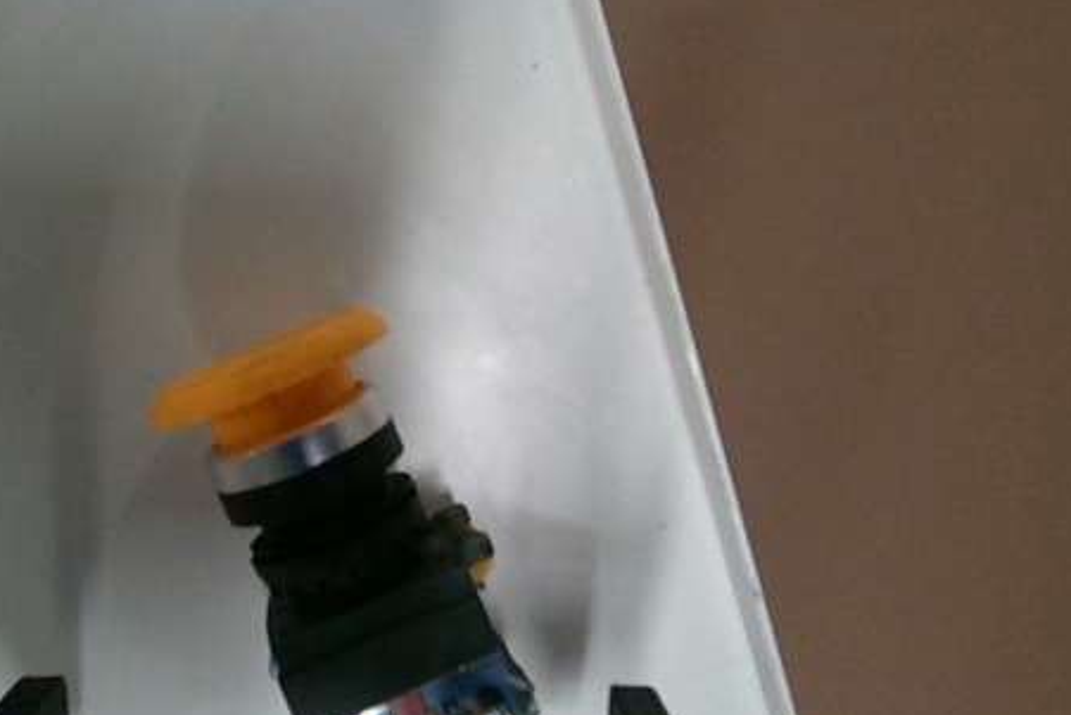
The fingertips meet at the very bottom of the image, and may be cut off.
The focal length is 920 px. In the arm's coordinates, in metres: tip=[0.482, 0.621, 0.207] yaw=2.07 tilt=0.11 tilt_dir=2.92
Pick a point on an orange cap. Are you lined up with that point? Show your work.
Orange cap: pixel (283, 386)
Spot straight below the gripper: (346, 706)
Gap right in the picture ≈ -0.009 m
Gap up in the picture ≈ 0.059 m
Picture right, in the arm's axes = (cos(yaw), sin(yaw)) = (cos(2.07), sin(2.07)) = (-0.479, 0.878)
Picture up, in the arm's axes = (-sin(yaw), cos(yaw)) = (-0.878, -0.479)
Move = gap right × picture right + gap up × picture up = -0.009 × (-0.479, 0.878) + 0.059 × (-0.878, -0.479) = (-0.047, -0.036) m
New position = tip + move = (0.482, 0.621) + (-0.047, -0.036) = (0.435, 0.585) m
Length of the move = √((-0.047)² + (-0.036)²) = 0.059 m
Lined up (within 0.02 m)? 0.059 ≥ 0.02, so no
